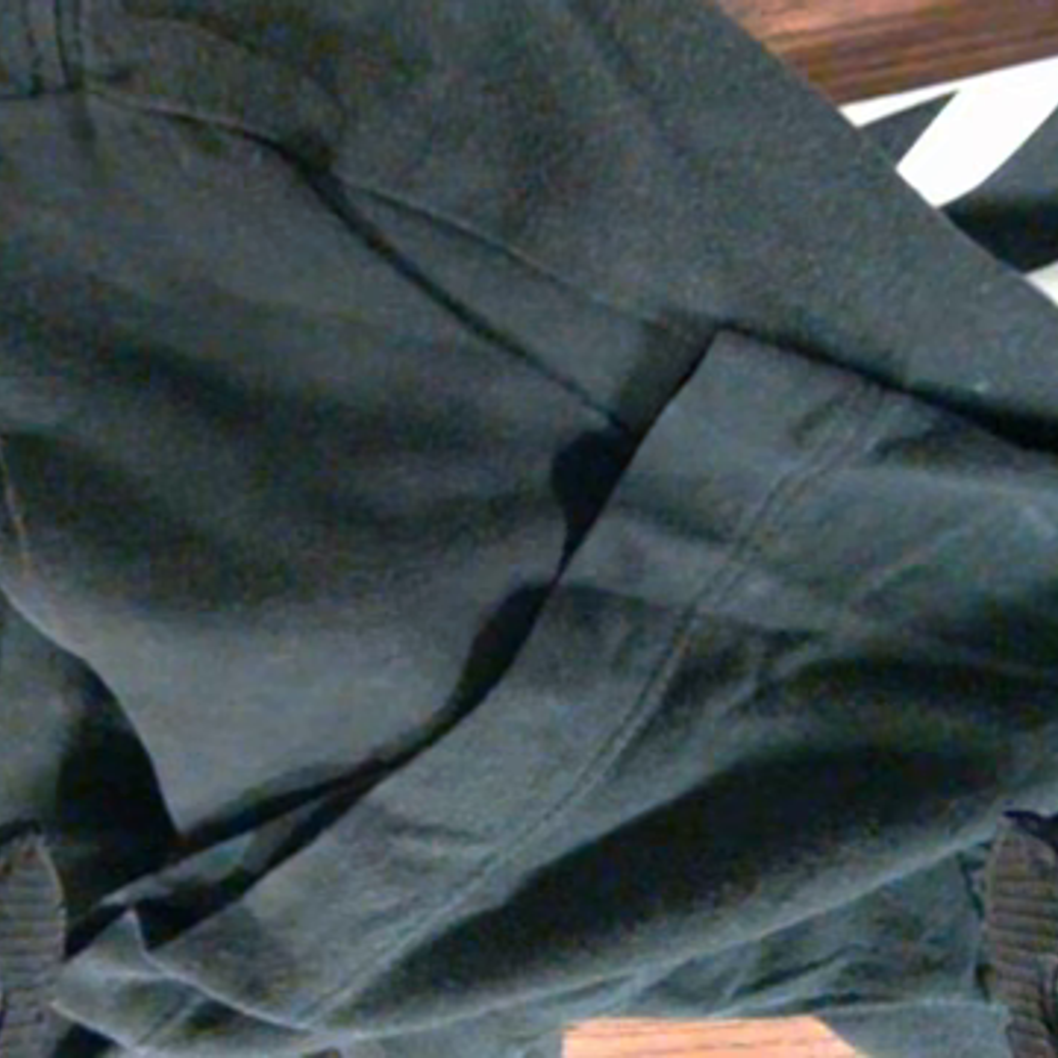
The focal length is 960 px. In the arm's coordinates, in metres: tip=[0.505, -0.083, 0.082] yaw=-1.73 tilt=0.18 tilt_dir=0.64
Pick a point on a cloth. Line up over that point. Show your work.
Cloth: at (542, 533)
Going straight down, the gripper lands at: (564, 659)
Offset right in the picture ≈ -0.005 m
Offset up in the picture ≈ 0.015 m
Picture right, in the arm's axes = (cos(yaw), sin(yaw)) = (cos(-1.73), sin(-1.73)) = (-0.159, -0.987)
Picture up, in the arm's axes = (-sin(yaw), cos(yaw)) = (0.987, -0.159)
Move = offset right * picture right + offset up * picture up = -0.005 * (-0.159, -0.987) + 0.015 * (0.987, -0.159) = (0.016, 0.003) m
Goal = tip + move = (0.505, -0.083) + (0.016, 0.003) = (0.521, -0.080) m
Distance to move = sqrt(0.016^2 + 0.003^2) = 0.016 m
Already lined up (within 0.02 m)? 0.016 < 0.02, so yes
